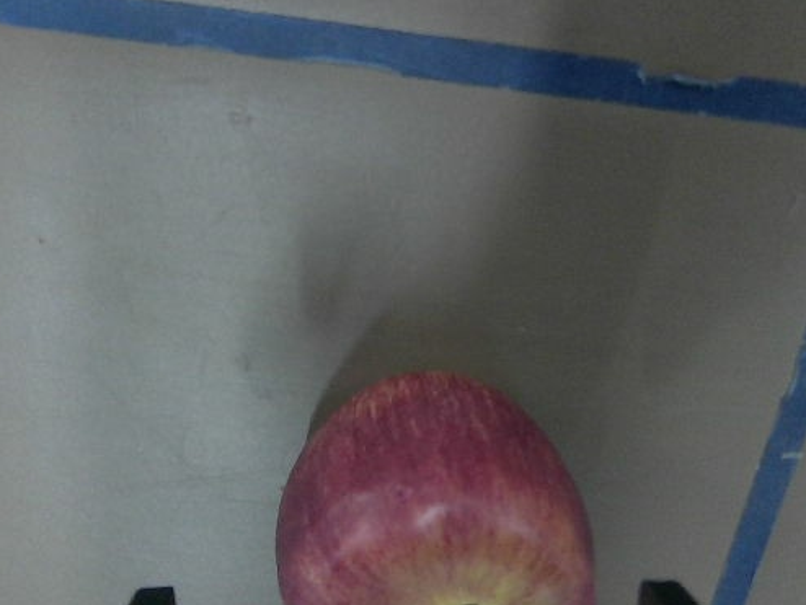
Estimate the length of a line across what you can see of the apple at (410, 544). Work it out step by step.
Real size ≈ 7.0 cm
Edges: (276, 544), (591, 544)
Size in pixels = 591 - 276 = 315 px
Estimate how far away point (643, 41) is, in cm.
17.7
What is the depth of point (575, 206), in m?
0.190
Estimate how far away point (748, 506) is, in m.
0.217
